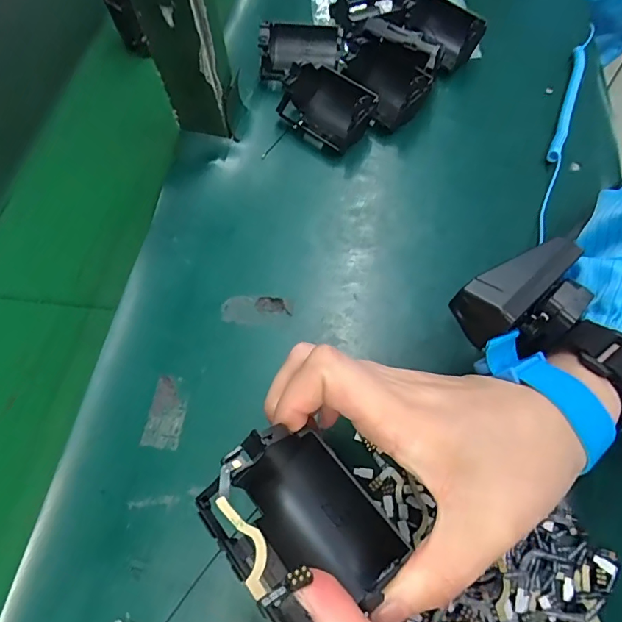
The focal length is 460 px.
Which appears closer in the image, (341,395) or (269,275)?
(341,395)

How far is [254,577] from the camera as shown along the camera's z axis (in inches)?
5.47

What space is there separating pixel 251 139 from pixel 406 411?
0.288m

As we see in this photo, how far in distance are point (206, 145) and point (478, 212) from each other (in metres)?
0.223

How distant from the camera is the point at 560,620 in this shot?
0.740 feet

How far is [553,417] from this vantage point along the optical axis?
19.1 cm

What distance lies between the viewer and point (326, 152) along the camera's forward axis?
1.246ft

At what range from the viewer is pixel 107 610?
0.235 meters

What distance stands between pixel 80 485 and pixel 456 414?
21.0 cm

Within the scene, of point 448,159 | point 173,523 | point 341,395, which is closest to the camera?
point 341,395

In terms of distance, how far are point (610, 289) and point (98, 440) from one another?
29.0 cm

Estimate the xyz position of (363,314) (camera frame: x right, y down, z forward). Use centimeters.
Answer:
(3.6, 0.2, 31.1)

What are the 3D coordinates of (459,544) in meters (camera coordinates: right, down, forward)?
(0.053, 0.084, 0.165)

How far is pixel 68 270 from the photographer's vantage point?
13.19 inches

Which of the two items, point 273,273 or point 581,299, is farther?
point 273,273

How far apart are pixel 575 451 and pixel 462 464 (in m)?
0.054

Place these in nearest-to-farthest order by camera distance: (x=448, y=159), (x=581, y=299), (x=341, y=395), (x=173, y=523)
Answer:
(x=341, y=395)
(x=581, y=299)
(x=173, y=523)
(x=448, y=159)

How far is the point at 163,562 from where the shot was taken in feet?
0.802

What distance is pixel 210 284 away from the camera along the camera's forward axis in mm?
323

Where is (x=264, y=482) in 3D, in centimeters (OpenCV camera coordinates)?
(-2.0, 7.3, 19.5)

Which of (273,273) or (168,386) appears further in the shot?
(273,273)

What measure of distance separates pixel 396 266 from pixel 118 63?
1.195 ft

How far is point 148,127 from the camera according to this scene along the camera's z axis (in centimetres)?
38.2
